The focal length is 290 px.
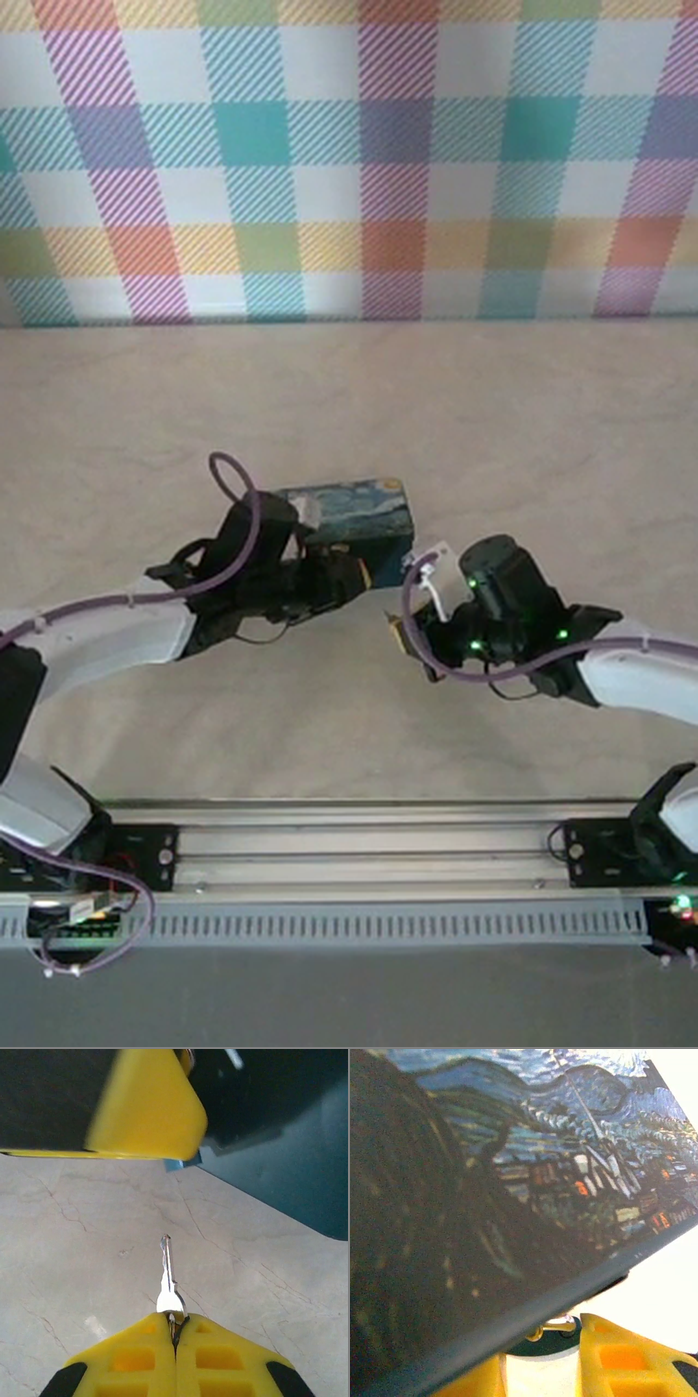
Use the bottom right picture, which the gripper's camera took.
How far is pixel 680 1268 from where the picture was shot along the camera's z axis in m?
0.409

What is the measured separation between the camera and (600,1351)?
0.066 m

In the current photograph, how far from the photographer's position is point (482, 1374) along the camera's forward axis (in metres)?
0.060

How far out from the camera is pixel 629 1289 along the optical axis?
301mm

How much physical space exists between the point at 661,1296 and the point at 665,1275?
29mm

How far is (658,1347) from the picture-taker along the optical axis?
0.067 meters

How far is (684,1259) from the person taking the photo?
16.58 inches

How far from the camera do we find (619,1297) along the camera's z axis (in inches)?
11.31

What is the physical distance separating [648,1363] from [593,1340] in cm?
1.4

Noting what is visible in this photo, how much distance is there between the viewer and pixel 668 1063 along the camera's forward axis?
1.193 feet

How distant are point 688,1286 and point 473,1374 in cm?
46.7

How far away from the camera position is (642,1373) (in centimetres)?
5.7

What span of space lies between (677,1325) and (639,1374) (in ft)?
1.372

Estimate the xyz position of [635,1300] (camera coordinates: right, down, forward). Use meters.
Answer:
(0.124, 0.086, 0.311)

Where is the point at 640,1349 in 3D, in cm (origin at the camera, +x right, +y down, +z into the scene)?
(2.9, 3.1, 6.9)

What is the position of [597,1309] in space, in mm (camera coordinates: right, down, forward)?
(68, 80, 259)
